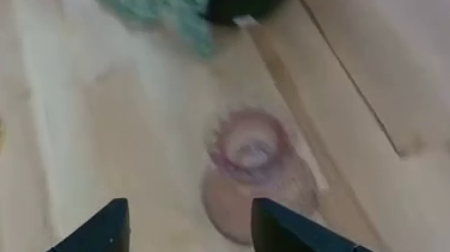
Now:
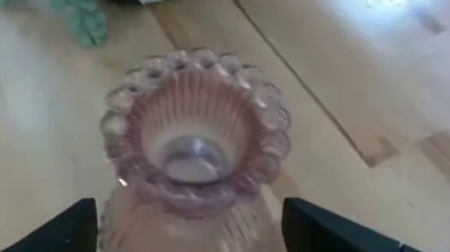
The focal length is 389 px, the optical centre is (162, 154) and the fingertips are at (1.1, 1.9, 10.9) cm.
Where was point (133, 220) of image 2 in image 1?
[221, 184]
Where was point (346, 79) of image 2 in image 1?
[396, 86]
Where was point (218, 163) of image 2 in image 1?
[266, 158]
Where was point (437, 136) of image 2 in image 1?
out of view
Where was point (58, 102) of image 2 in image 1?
[179, 99]
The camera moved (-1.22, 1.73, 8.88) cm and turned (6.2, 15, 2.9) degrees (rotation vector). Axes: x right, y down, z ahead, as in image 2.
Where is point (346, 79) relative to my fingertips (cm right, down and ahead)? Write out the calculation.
Match in image 1: (396, 86)
Lens distortion: small
Without the rotation = (396, 86) rotated by (-6.2, -15, -2.9) degrees = (270, 126)
Parallax in x = 270 − 346 = -76 px
Pixels from centre = 270 − 162 = 108 px
Depth = (focal length × move right − pixels from centre × move ahead) / parallax = (389 × (-1.22) − 108 × 8.88) / (-76) = (-474.58 − 959.04) / (-76) = -1433.62 / (-76) = 18.9 cm
Right of the camera = (x − centre x) × depth / focal length = (346 − 162) × 18.9 / 389 = 8.9 cm
Down from the camera = (y − centre y) × depth / focal length = (79 − 154) × 18.9 / 389 = -3.6 cm
From the fingertips = (right, down, depth) − fingertips = (8.9, -3.6, 18.9) − (1.1, 1.9, 10.9) = (7.8, -5.5, 8.0) cm
Between the fingers? no
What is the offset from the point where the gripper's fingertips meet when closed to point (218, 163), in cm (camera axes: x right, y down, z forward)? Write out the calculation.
Match in image 1: (266, 158)
Lens distortion: small
Without the rotation = (266, 158) rotated by (-6.2, -15, -2.9) degrees = (163, 197)
Parallax in x = 163 − 218 = -55 px
Pixels from centre = 163 − 162 = 1 px
Depth = (focal length × move right − pixels from centre × move ahead) / parallax = (389 × (-1.22) − 1 × 8.88) / (-55) = (-474.58 − 8.88) / (-55) = -483.46 / (-55) = 8.8 cm
Right of the camera = (x − centre x) × depth / focal length = (218 − 162) × 8.8 / 389 = 1.3 cm
Down from the camera = (y − centre y) × depth / focal length = (163 − 154) × 8.8 / 389 = 0.2 cm
From the fingertips = (right, down, depth) − fingertips = (1.3, 0.2, 8.8) − (1.1, 1.9, 10.9) = (0.2, -1.7, -2.1) cm
Between the fingers? no
